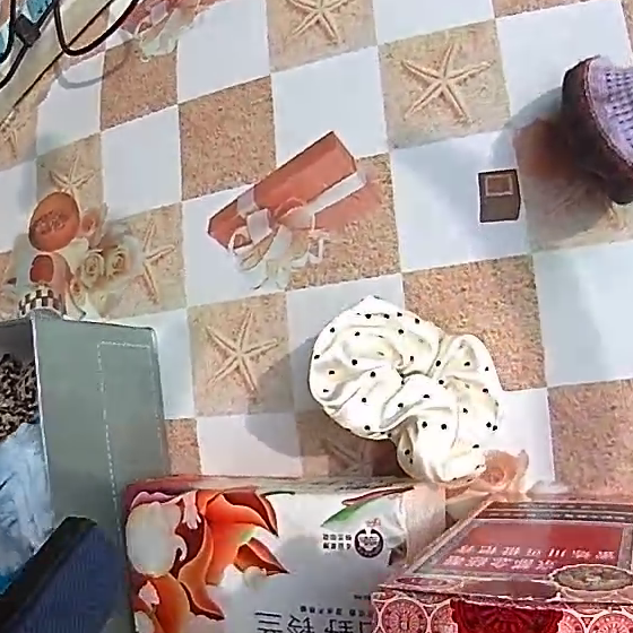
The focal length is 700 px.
Which piece, right or left, would the cream dotted scrunchie land in if the picture were sliced top to bottom at a point between the cream dotted scrunchie and the floral tissue pack?
Answer:
right
After swapping the positions of the cream dotted scrunchie and the floral tissue pack in an editor, which side of the cream dotted scrunchie is the floral tissue pack on, right or left?
Answer:
right
Scrolling through this picture from its lower end, which of the cream dotted scrunchie or the floral tissue pack do you come across first?
Answer:
the floral tissue pack
